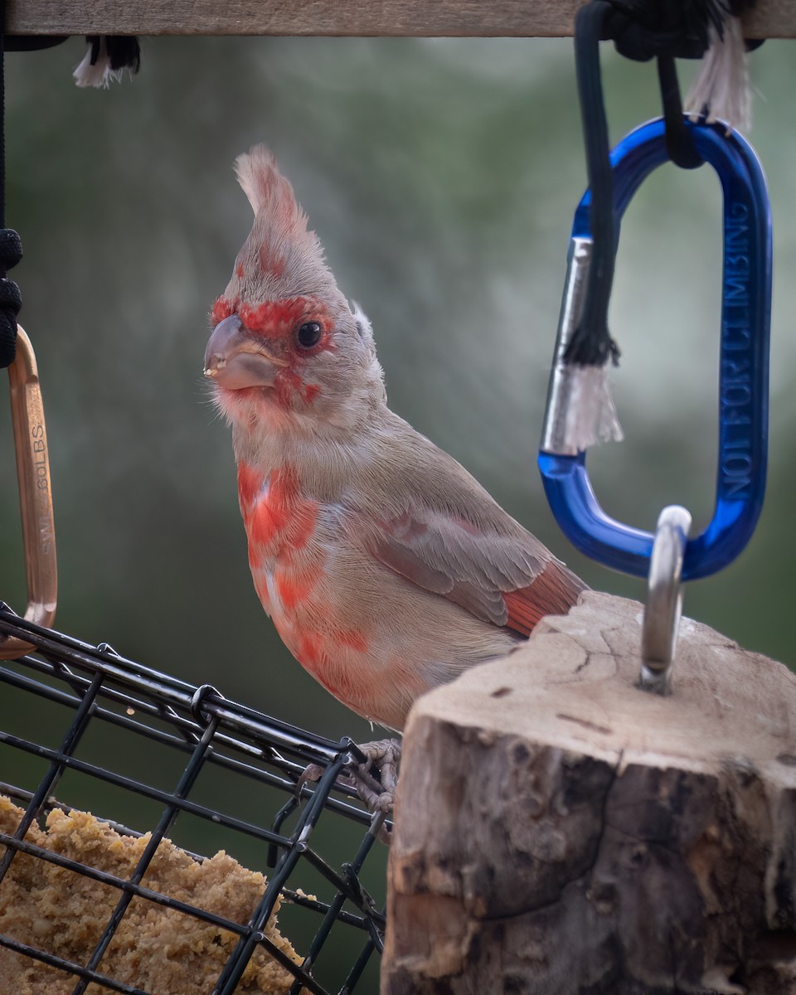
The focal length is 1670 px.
The maximum extent of the blue carabiner @ 733,362 is roughly 6.9 cm.
Between the pyrrhuloxia bird @ 356,487 and the blue carabiner @ 733,362, the one that lies farther from the camera is the pyrrhuloxia bird.
